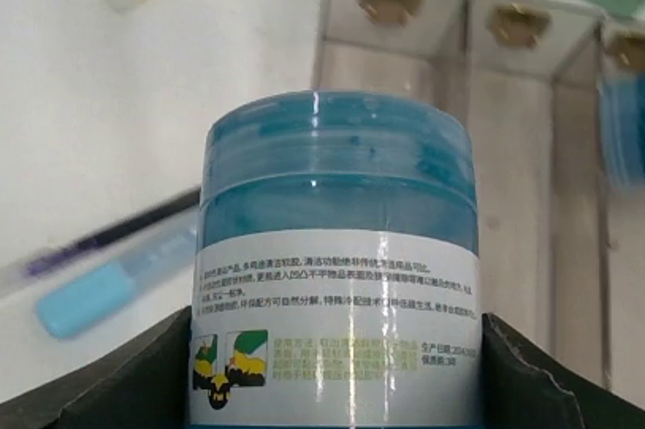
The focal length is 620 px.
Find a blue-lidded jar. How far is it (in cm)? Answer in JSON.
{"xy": [338, 298], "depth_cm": 10.9}
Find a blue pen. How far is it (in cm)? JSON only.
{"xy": [70, 309], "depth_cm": 30.5}
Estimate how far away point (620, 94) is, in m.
0.327
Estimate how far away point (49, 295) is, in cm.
30.6
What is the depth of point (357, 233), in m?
0.113
